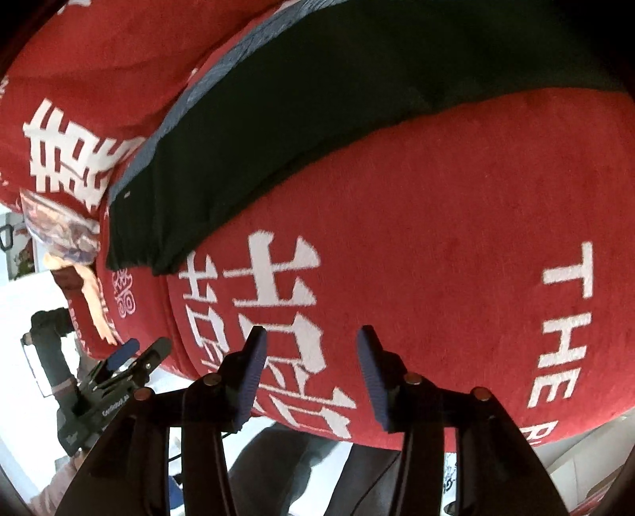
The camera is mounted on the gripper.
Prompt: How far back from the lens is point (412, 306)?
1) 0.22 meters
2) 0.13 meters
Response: 2)

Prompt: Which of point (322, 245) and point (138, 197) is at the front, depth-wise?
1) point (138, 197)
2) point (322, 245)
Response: 2)

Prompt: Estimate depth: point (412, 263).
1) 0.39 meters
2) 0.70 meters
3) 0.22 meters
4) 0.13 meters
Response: 4)

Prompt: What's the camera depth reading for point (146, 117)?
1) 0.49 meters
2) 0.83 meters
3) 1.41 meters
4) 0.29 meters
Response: 4)

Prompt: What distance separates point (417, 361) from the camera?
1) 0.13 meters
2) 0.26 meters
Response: 1)

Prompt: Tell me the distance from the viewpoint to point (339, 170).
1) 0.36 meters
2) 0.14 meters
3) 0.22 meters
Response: 2)

